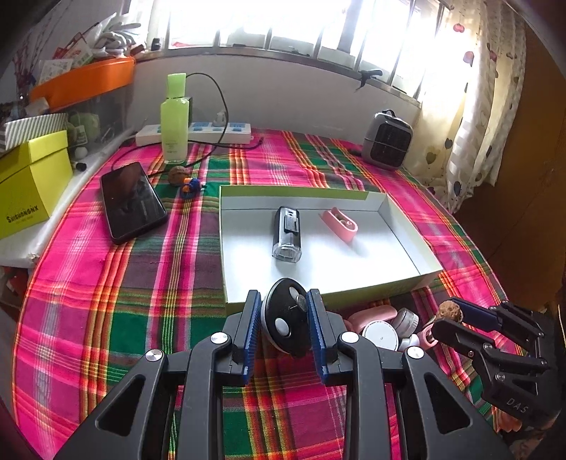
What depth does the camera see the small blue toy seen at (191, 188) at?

~259 mm

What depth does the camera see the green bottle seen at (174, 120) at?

~269 mm

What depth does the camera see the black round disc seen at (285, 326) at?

~104 mm

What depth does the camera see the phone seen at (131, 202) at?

~223 mm

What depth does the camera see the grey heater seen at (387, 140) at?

~424 mm

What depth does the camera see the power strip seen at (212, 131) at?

~385 mm

